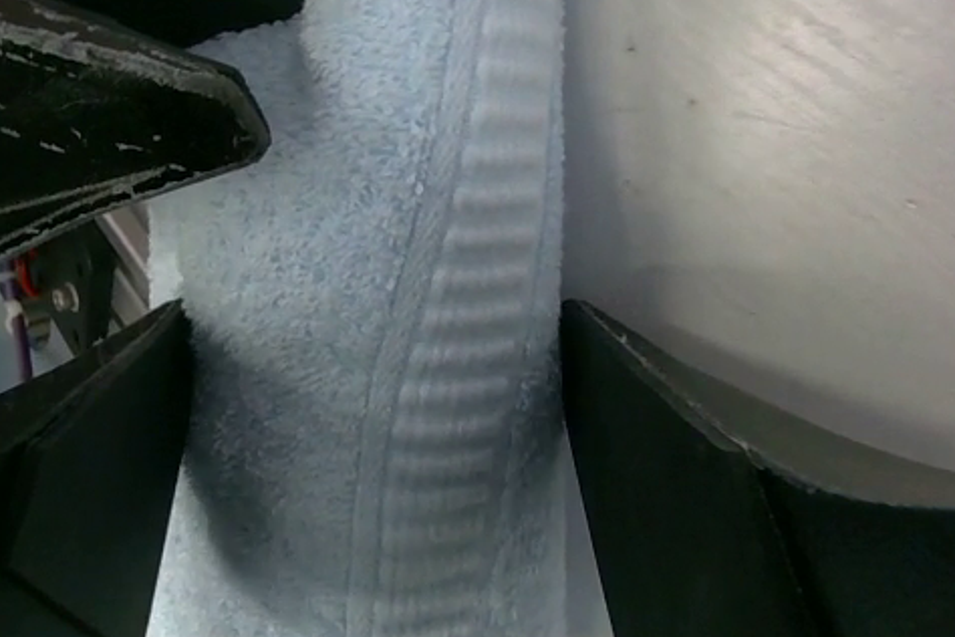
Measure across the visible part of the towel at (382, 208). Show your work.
Physical span ≈ 7.0 cm
Endpoints: (152, 219), (560, 200)
Span in the image = sqrt((560 - 152)^2 + (219 - 200)^2) = 408 px
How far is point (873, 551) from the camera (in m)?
0.05
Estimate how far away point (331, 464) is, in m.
0.12
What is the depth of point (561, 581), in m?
0.14
